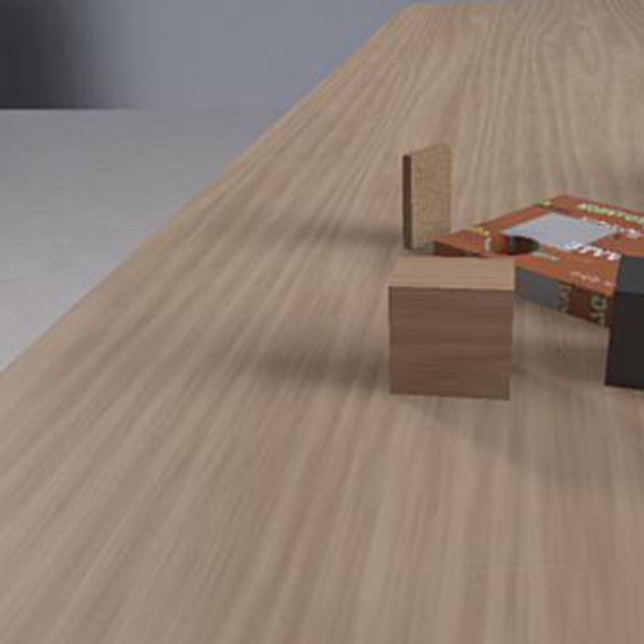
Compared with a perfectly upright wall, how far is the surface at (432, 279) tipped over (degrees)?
Around 88°.
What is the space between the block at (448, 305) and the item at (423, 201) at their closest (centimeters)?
Around 12 centimeters.
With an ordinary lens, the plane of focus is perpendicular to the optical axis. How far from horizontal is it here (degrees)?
Around 65°.
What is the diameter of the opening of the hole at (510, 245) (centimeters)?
Around 3 centimeters.
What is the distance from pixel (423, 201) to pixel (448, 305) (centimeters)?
Around 16 centimeters.
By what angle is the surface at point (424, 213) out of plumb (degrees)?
Around 0°.
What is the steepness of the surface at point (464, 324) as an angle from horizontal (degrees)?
Around 90°.
